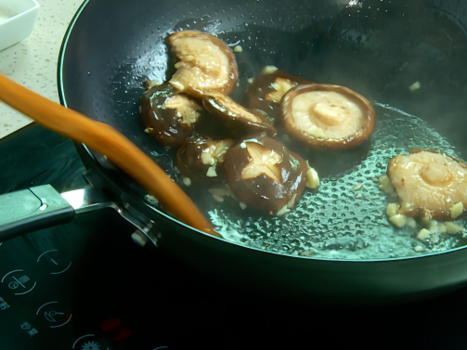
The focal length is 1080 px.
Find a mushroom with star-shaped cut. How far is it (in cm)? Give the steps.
Position in the image: (265, 174)
Opposite edges: (226, 153), (302, 193)
Size in pixels = √((302 − 226)² + (193 − 153)²) = 86 px
Actual size ≈ 4.8 cm
Depth = focal length × actual size ÷ size in pixels = 1080 × 4.8 ÷ 86 = 60.3 cm
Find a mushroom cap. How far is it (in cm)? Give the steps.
Position in the image: (327, 116)
Opposite edges: (280, 107), (374, 124)
Size in pixels = √((374 − 280)² + (124 − 107)²) = 96 px
Actual size ≈ 5.8 cm
Depth = focal length × actual size ÷ size in pixels = 1080 × 5.8 ÷ 96 = 65.2 cm
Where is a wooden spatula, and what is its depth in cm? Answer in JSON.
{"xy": [77, 133], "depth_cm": 51.3}
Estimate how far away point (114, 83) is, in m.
0.65
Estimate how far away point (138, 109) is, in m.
0.65
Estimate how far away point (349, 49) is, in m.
0.72
